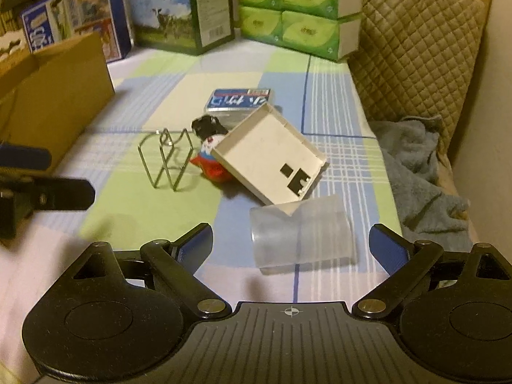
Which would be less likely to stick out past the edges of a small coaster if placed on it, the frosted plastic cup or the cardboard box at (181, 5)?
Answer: the frosted plastic cup
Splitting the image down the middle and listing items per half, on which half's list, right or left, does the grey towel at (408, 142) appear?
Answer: right
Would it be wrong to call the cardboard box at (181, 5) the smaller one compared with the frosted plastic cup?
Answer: yes
